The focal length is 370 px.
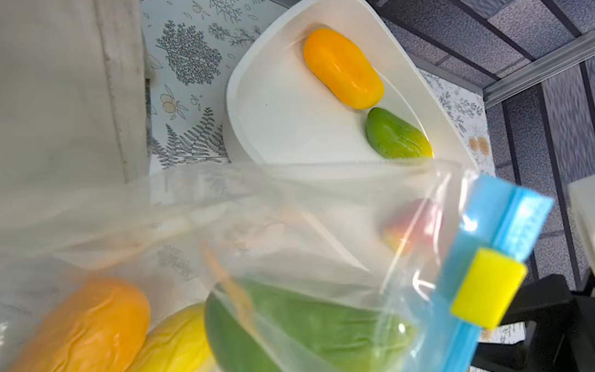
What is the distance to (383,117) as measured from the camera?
0.498 meters

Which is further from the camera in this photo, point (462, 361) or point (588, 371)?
point (588, 371)

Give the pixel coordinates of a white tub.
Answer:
[258, 75]

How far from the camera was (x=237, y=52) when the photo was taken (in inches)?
18.11

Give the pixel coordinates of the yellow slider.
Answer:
(487,289)

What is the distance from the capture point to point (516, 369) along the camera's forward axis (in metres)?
0.173

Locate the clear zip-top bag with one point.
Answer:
(154, 240)

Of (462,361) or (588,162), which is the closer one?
(462,361)

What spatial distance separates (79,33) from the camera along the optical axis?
17.2 centimetres

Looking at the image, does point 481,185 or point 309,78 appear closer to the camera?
point 481,185

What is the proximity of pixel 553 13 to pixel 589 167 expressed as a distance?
11.08 inches

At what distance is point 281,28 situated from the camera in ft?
1.340

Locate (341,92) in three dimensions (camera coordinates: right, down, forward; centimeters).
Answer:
(6.0, -11.1, 48.2)

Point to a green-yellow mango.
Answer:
[314, 339]

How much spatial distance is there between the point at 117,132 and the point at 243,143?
0.119 metres

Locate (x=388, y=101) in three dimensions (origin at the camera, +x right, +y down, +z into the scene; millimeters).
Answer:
(134, -114, 527)

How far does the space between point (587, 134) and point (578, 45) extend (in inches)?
6.58

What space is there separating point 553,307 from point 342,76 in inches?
14.62

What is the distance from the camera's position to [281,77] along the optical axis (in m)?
0.473

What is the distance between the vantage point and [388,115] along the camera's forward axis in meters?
0.504

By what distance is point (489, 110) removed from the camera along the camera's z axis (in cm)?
81.6
